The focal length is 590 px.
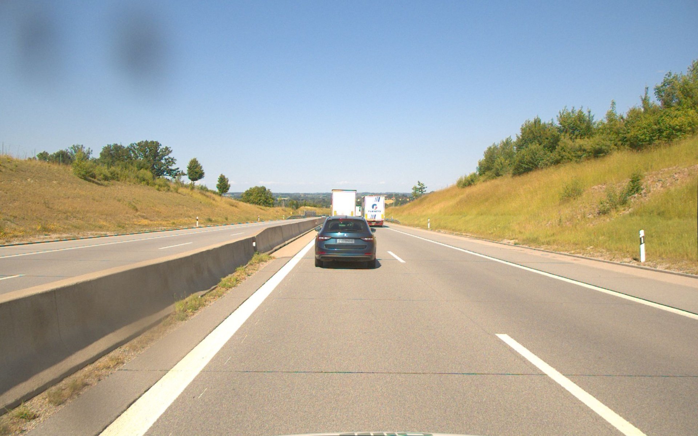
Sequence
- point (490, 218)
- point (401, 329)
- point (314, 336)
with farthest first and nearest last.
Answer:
point (490, 218) → point (401, 329) → point (314, 336)

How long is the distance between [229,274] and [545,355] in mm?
8729

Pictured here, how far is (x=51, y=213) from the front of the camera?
42389 millimetres

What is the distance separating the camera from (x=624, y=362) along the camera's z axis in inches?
248

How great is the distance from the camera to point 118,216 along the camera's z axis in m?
54.2

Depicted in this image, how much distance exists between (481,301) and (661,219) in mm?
17682

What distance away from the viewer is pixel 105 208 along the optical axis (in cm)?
5396

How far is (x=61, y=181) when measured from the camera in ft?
184

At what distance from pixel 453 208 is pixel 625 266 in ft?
183

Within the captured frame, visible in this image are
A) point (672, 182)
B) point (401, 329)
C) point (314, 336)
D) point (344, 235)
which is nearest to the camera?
point (314, 336)

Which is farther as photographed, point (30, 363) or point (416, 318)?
point (416, 318)

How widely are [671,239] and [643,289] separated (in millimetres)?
10122

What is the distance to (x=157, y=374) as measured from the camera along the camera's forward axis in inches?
220

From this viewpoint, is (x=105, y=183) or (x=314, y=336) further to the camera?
(x=105, y=183)

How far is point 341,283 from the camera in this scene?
43.1 feet

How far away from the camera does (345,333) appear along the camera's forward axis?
757cm

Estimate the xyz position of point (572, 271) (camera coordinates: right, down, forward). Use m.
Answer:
(6.29, 1.58, 16.94)

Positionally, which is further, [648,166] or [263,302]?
[648,166]

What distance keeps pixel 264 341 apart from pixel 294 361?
104cm

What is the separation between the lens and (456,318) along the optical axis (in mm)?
8811

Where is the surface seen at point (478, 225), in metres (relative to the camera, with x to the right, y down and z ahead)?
(10.58, 0.86, 50.33)

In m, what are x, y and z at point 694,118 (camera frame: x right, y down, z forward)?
(21.39, -5.77, 36.89)

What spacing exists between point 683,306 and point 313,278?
7.70m
